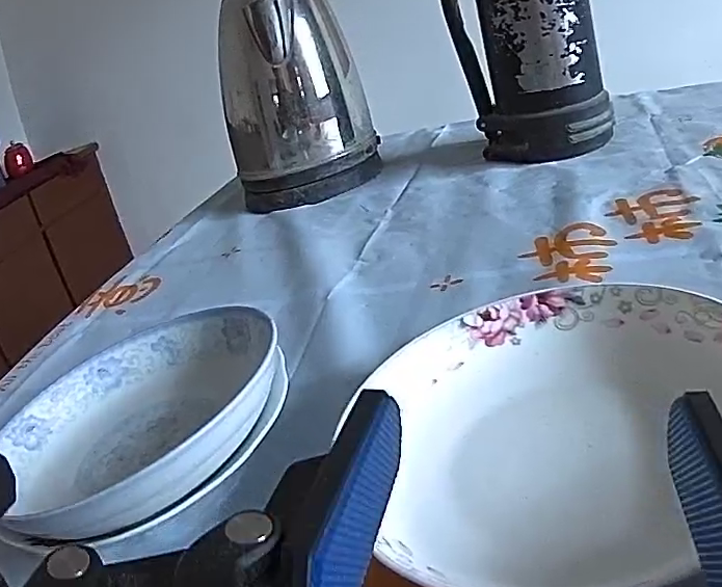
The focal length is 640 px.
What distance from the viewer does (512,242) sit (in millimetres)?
422

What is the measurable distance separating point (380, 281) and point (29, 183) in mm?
2115

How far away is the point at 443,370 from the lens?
28.5cm

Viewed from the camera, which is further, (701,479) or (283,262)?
(283,262)

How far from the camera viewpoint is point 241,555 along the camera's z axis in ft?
0.25

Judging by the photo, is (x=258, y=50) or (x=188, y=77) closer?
(x=258, y=50)

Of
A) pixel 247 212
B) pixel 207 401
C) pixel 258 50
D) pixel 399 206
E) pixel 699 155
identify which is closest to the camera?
pixel 207 401

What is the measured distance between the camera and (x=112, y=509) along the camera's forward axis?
0.21m

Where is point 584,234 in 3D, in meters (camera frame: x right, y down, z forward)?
(0.146, -0.038, 0.399)

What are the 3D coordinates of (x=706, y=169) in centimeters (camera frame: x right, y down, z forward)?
(27.1, -9.7, 44.5)

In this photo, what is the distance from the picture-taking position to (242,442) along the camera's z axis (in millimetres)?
256

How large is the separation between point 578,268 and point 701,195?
130mm

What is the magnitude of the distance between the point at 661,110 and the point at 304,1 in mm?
402

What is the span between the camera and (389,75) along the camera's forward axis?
188.6 cm

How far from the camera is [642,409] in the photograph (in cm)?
24.2

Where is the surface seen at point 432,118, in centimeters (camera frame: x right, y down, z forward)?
(20.9, -53.1, 189.5)

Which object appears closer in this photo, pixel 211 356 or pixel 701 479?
pixel 701 479

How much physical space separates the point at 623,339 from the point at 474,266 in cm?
14.9

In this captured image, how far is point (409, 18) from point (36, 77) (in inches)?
65.54

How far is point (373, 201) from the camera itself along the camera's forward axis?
59.4cm

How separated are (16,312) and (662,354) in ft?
7.29

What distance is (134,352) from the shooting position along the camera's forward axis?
366 mm

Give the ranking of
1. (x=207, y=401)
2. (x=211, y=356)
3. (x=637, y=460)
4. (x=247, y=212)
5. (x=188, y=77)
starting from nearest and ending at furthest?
(x=637, y=460) < (x=207, y=401) < (x=211, y=356) < (x=247, y=212) < (x=188, y=77)
